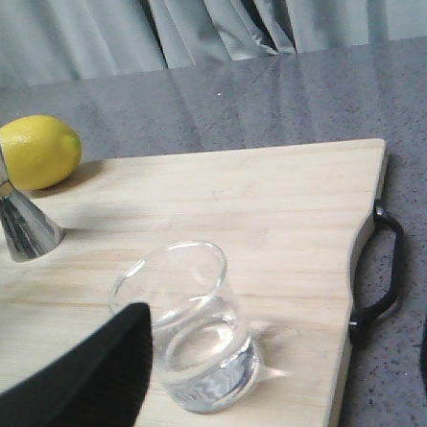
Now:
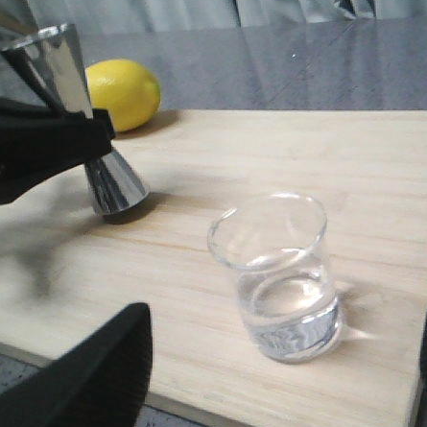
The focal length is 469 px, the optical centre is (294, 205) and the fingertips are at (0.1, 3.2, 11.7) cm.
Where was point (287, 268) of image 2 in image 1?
[197, 316]
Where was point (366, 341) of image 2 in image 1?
[281, 378]
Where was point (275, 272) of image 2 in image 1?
[187, 321]
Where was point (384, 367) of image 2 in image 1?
[298, 403]
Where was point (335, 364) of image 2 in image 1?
[252, 407]
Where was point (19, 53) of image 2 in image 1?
out of view
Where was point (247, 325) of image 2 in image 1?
[164, 381]
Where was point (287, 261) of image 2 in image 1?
[194, 310]
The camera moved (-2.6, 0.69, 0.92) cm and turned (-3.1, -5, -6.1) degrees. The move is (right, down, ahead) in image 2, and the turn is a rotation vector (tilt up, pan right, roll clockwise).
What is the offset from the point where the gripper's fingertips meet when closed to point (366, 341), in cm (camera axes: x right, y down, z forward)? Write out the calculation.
Match in image 1: (281, 378)
Lens distortion: small
With the camera's turn undone = (281, 378) rotated by (3.1, 5, 6.1) degrees = (305, 350)
Shift in x = 305 - 366 = -61 px
Pixels from centre = 305 - 294 = 11 px
Depth = (focal length * move right - pixels from centre * move ahead) / shift = (469 * (-2.6) - 11 * 0.92) / (-61) = (-1219.4 - 10.12) / (-61) = -1229.52 / (-61) = 20.2 cm
Right of the camera = (x - centre x) * depth / focal length = (366 - 294) * 20.2 / 469 = 3.1 cm
Down from the camera = (y - centre y) * depth / focal length = (341 - 205) * 20.2 / 469 = 5.9 cm
From the fingertips = (right, down, depth) - fingertips = (3.1, 5.9, 20.2) - (0.1, 3.2, 11.7) = (3.0, 2.7, 8.5) cm
Between the fingers? no
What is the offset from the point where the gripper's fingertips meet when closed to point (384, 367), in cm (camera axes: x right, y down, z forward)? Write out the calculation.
Match in image 1: (298, 403)
Lens distortion: small
With the camera's turn undone = (298, 403) rotated by (3.1, 5, 6.1) degrees = (319, 376)
Shift in x = 319 - 384 = -65 px
Pixels from centre = 319 - 294 = 25 px
Depth = (focal length * move right - pixels from centre * move ahead) / shift = (469 * (-2.6) - 25 * 0.92) / (-65) = (-1219.4 - 23) / (-65) = -1242.4 / (-65) = 19.1 cm
Right of the camera = (x - centre x) * depth / focal length = (384 - 294) * 19.1 / 469 = 3.7 cm
Down from the camera = (y - centre y) * depth / focal length = (367 - 205) * 19.1 / 469 = 6.6 cm
From the fingertips = (right, down, depth) - fingertips = (3.7, 6.6, 19.1) - (0.1, 3.2, 11.7) = (3.6, 3.4, 7.4) cm
Between the fingers? no
